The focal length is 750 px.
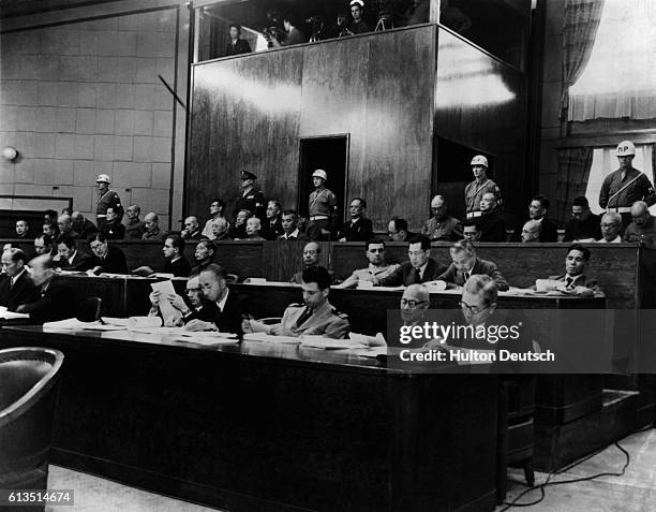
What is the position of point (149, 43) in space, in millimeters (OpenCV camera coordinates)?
(-2860, -3401, 11992)

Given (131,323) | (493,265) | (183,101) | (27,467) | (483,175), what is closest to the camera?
(27,467)

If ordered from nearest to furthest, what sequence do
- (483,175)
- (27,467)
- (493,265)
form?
(27,467) → (493,265) → (483,175)

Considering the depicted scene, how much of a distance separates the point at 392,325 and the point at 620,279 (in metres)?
2.03

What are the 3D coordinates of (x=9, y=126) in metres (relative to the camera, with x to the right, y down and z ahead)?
(-5.27, -2.14, 12.36)

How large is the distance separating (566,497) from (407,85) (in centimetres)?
589

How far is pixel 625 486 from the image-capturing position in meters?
3.69

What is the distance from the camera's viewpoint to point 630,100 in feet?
30.2

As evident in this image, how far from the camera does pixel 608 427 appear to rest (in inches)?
183

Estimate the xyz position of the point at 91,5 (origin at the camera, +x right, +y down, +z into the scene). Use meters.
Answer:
(-3.83, -4.05, 12.13)

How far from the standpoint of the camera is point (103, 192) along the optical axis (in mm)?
10750

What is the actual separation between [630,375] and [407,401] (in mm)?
3155

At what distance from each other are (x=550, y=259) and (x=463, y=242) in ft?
2.37

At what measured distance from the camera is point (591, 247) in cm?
558

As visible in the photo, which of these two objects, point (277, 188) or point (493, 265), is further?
point (277, 188)

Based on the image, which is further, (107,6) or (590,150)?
(107,6)

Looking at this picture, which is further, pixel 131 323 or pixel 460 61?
pixel 460 61

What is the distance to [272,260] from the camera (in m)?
7.09

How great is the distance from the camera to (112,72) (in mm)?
12109

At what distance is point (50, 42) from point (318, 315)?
9926mm

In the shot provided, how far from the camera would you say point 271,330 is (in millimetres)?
4539

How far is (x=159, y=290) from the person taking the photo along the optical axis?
16.3ft

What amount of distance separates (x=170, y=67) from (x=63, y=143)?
7.16 feet
